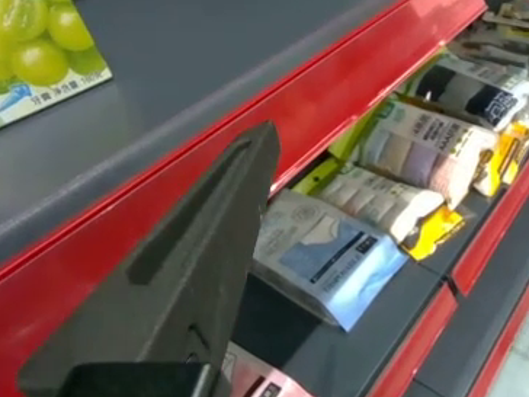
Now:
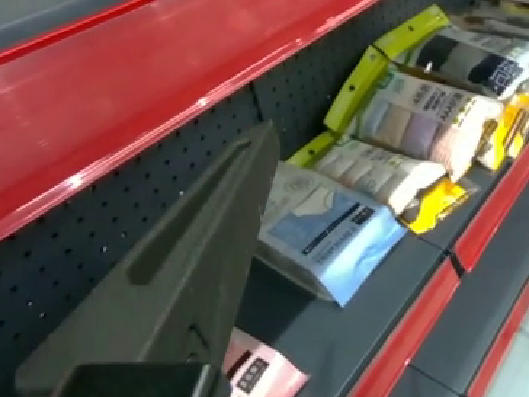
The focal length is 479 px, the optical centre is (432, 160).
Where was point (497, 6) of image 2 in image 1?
[494, 30]
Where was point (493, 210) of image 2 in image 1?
[489, 235]
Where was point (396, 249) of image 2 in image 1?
[397, 276]
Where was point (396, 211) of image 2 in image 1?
[397, 239]
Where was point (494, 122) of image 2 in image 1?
[490, 152]
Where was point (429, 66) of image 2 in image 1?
[428, 95]
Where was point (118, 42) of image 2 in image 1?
[183, 178]
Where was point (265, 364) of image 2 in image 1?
[277, 388]
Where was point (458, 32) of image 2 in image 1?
[456, 62]
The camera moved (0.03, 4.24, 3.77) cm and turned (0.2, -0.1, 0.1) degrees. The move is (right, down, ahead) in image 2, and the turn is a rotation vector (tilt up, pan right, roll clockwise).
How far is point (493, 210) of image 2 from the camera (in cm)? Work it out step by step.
In image 1: (489, 235)
Lens distortion: small
Without the rotation = (489, 235) rotated by (-0.2, 0.1, -0.1) degrees = (490, 237)
Shift in y = 237 - 210 = 27 px
Pixels from centre = 237 - 160 = 77 px
Depth = (focal length * move down - pixels from centre * move ahead) / shift = (479 * 4.24 - 77 * 3.77) / 27 = (2030.96 - 290.29) / 27 = 1740.67 / 27 = 64.5 cm
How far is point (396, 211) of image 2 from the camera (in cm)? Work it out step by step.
In image 1: (397, 239)
Lens distortion: small
Without the rotation = (397, 239) rotated by (-0.2, 0.1, -0.1) degrees = (398, 241)
Shift in y = 241 - 211 = 30 px
Pixels from centre = 241 - 160 = 81 px
Depth = (focal length * move down - pixels from centre * move ahead) / shift = (479 * 4.24 - 81 * 3.77) / 30 = (2030.96 - 305.37) / 30 = 1725.59 / 30 = 57.5 cm
